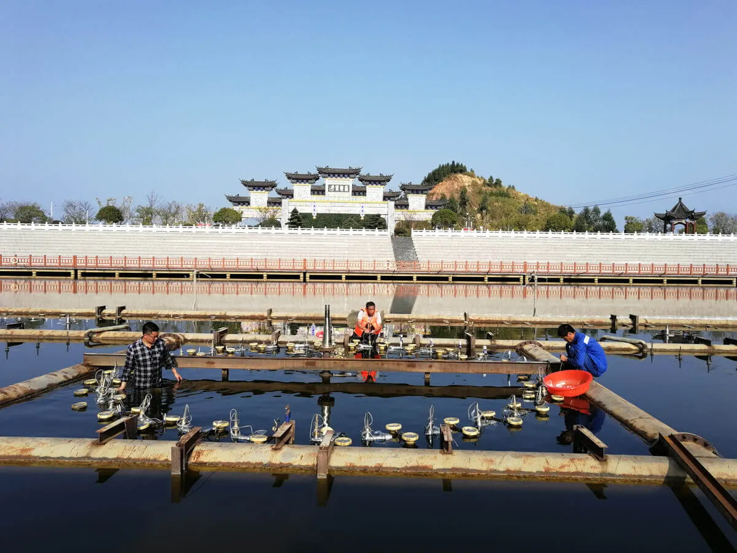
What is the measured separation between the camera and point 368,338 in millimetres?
14664

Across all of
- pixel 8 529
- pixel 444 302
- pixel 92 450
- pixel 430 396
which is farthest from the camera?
pixel 444 302

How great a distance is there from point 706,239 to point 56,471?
6542 cm

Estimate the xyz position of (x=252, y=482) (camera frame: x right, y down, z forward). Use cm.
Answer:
(-150, 265, 718)

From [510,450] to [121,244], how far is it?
52.8 m

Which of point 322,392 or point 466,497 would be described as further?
point 322,392

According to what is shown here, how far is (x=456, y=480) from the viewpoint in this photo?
727 centimetres

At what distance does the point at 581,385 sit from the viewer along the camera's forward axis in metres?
11.1

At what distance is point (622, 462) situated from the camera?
7.21m

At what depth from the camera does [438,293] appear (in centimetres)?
3788

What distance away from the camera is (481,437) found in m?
9.09

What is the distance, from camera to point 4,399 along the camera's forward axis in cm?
1007

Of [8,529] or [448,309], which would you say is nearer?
[8,529]

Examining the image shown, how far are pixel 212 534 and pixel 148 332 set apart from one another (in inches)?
186

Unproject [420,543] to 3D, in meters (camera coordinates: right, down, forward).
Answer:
(0.56, 2.87, 5.98)

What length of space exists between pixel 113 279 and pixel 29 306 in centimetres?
1730

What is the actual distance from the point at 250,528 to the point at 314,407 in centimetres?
452

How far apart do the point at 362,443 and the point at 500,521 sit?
2746 millimetres

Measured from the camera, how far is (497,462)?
7281 millimetres

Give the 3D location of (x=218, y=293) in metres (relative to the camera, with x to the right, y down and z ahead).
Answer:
(-9.40, 1.06, 34.81)

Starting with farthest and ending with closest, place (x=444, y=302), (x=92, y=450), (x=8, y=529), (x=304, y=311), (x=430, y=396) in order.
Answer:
1. (x=444, y=302)
2. (x=304, y=311)
3. (x=430, y=396)
4. (x=92, y=450)
5. (x=8, y=529)

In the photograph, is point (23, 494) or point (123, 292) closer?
point (23, 494)

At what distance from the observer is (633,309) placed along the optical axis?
29906 mm
